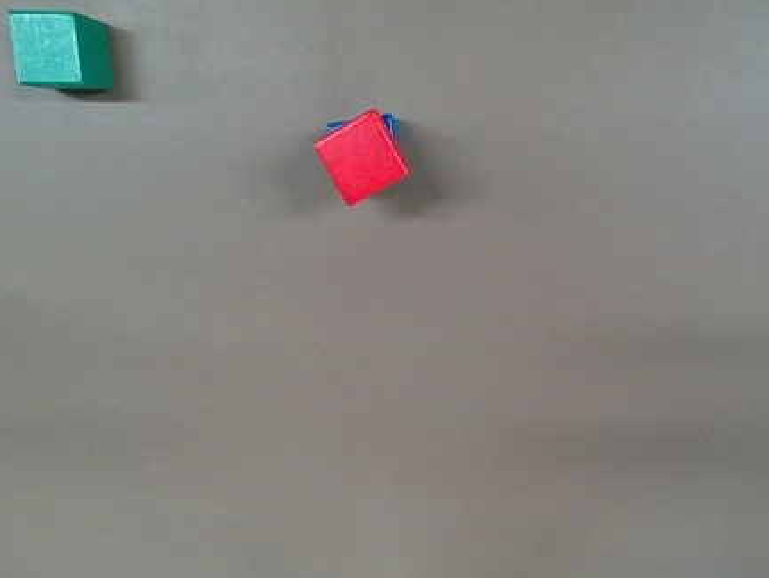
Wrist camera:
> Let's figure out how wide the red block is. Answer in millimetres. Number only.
51
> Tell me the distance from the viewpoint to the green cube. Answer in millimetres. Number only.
495
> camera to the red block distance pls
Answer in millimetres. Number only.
479
